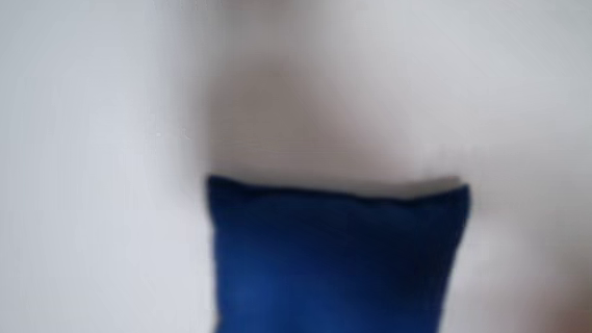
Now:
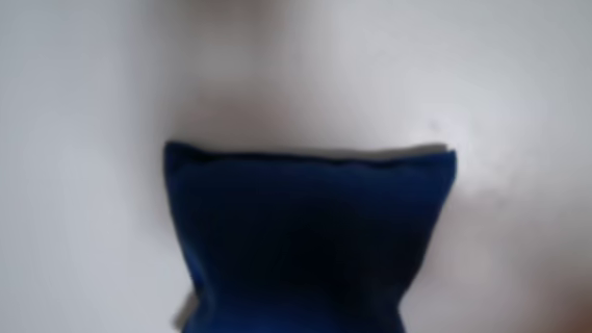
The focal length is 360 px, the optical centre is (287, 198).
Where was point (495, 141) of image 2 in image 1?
out of view
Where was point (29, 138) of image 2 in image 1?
[155, 24]
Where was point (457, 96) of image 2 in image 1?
[573, 102]
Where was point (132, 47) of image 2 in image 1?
out of view
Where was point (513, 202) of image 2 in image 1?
out of view
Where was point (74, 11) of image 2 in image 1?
out of view
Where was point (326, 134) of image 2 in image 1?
[445, 103]
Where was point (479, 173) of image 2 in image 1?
[575, 174]
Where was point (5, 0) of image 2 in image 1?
out of view
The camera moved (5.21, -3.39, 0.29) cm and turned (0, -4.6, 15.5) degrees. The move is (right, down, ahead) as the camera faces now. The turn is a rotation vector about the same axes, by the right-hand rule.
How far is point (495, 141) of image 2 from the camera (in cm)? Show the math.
In image 1: out of view, so can't triangulate
Estimated depth ≈ 13.8 cm
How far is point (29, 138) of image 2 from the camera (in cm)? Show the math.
In image 1: (155, 24)
Lens distortion: small
Corrected for the turn = (155, 24) rotated by (0, 4.6, -15.5) degrees = (147, 66)
Parallax in x = 147 - 29 = 118 px
Pixels from centre = 147 - 287 = -140 px
Depth = (focal length · move right - pixels from centre · move ahead) / parallax = (360 · 5.21 - (-140) · 0.29) / 118 = (1875.6 - (-40.6)) / 118 = 1916.2 / 118 = 16.2 cm
